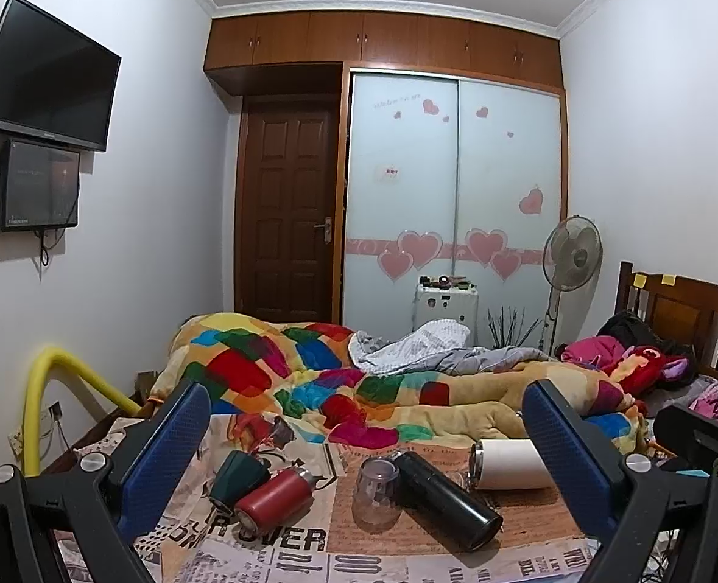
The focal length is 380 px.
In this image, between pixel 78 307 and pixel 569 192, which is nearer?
pixel 78 307

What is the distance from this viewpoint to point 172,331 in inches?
85.02

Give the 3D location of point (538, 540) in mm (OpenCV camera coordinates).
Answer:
(250, 355, 397)

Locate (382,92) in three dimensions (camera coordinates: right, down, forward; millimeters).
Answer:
(148, -1305, 2217)

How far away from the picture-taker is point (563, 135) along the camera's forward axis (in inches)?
85.92

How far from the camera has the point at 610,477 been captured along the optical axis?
0.067m

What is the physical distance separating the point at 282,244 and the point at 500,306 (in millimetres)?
1759

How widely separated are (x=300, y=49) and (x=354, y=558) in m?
2.653

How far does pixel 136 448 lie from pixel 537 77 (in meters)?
2.876

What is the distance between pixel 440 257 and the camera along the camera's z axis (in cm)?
238.0

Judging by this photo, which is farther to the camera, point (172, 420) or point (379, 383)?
point (379, 383)

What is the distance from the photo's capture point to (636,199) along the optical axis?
149.0cm

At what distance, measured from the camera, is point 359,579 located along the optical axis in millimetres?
362

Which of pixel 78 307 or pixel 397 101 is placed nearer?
pixel 78 307

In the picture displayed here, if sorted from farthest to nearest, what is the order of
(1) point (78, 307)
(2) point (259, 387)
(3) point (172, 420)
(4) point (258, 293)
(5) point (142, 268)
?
(4) point (258, 293) > (5) point (142, 268) > (1) point (78, 307) > (2) point (259, 387) > (3) point (172, 420)

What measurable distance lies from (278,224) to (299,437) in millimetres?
2453

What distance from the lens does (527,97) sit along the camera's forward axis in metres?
2.159

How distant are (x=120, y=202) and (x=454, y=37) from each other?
2.315 metres

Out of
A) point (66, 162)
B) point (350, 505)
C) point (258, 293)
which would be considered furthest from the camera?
point (258, 293)

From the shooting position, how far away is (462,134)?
2236 millimetres

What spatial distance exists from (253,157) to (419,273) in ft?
5.554

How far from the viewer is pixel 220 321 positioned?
1.187 m

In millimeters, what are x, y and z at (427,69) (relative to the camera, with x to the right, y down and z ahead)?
(450, -1464, 2130)
